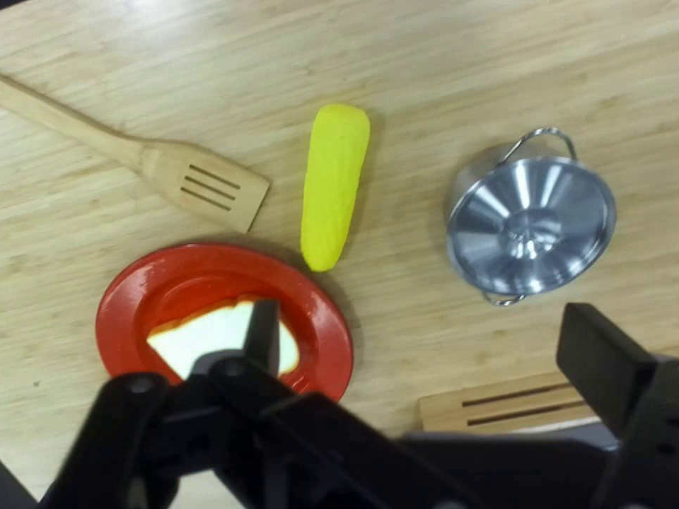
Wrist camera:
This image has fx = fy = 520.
Prompt: Is the dark linkage at <667, 431> less than 20 cm away from where the picture was taken?
Response: Yes

Prompt: Is point <232, 390> nearer to the camera than point <438, 43>, or the other way round?
Response: point <232, 390>

Prompt: Which has the larger distance to the camera, point <274, 27> or point <473, 401>?
Response: point <473, 401>

Prompt: So how far away from us is point <240, 293> in this picture? (in centimetres) Just the number.
Response: 50

Prompt: Tell me the distance from the viewpoint to point <184, 112>. (in centimetres) Just the number.
Response: 42

Prompt: At what distance from the camera does point <30, 100> appear? (in centimetres) Just the number.
Response: 41

